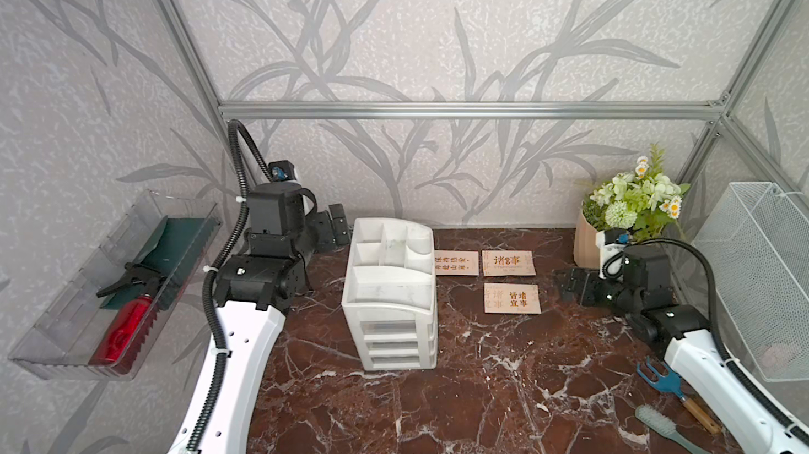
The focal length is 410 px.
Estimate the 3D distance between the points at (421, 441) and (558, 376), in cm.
34.2
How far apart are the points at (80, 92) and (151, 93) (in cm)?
16.1
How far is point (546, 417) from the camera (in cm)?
87.7
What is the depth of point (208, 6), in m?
0.807
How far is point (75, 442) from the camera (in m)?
0.624
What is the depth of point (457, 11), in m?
0.823
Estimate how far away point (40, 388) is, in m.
0.569
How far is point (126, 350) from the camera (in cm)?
56.2
